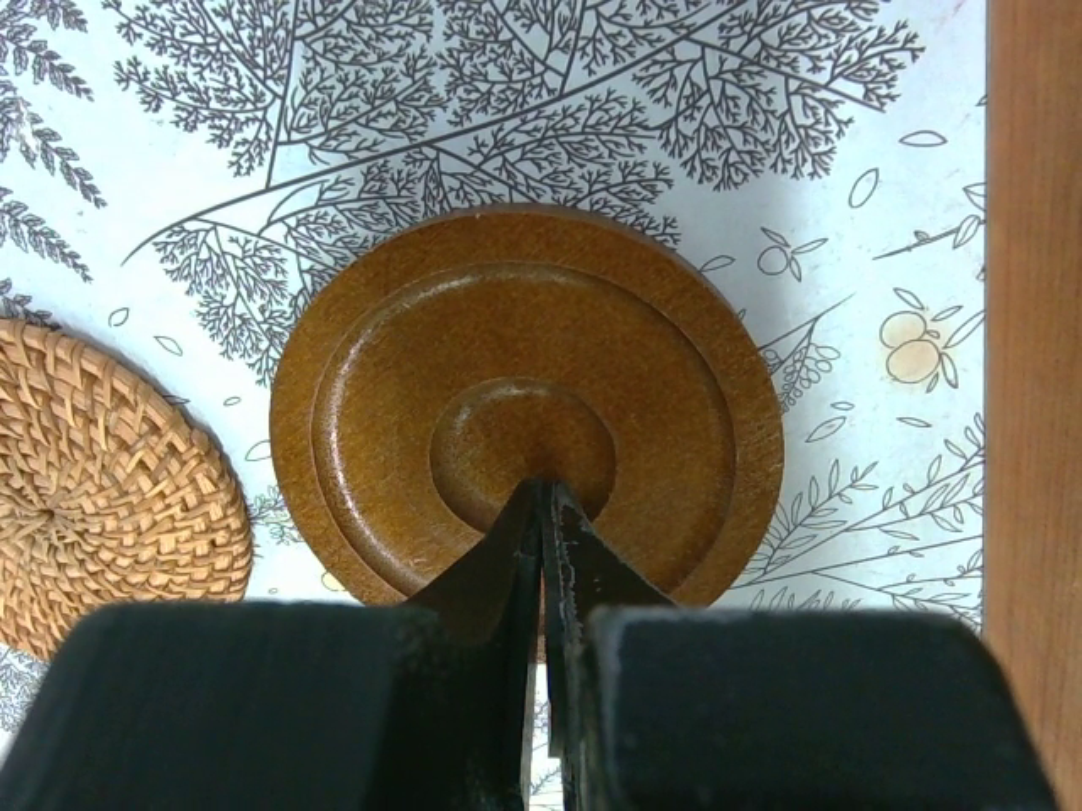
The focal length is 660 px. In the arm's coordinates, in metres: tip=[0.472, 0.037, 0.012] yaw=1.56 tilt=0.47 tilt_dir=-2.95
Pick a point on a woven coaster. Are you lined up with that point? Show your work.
Woven coaster: pixel (122, 506)
Where the gripper would land: (547, 481)
Error right in the picture ≈ -0.106 m
Error up in the picture ≈ -0.009 m
Picture right, in the arm's axes = (cos(yaw), sin(yaw)) = (cos(1.56), sin(1.56)) = (0.011, 1.000)
Picture up, in the arm's axes = (-sin(yaw), cos(yaw)) = (-1.000, 0.011)
Move = error right × picture right + error up × picture up = -0.106 × (0.011, 1.000) + (-0.009) × (-1.000, 0.011) = (0.008, -0.106) m
Target = tip + move = (0.472, 0.037) + (0.008, -0.106) = (0.480, -0.069) m
Distance to move = √(0.008² + (-0.106)²) = 0.106 m
Lined up (within 0.02 m)? 0.106 ≥ 0.02, so no
